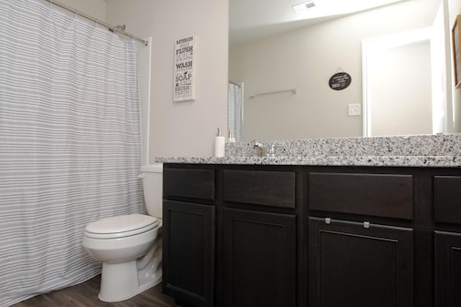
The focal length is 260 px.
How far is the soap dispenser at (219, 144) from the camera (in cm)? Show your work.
Opposite edges: (219, 128), (219, 157)
Real span ≈ 20.3 cm
Span in pixels = 157 - 128 = 29 px
Distance = focal length × real span / span in pixels = 260 × 20.3 / 29 = 182.0 cm
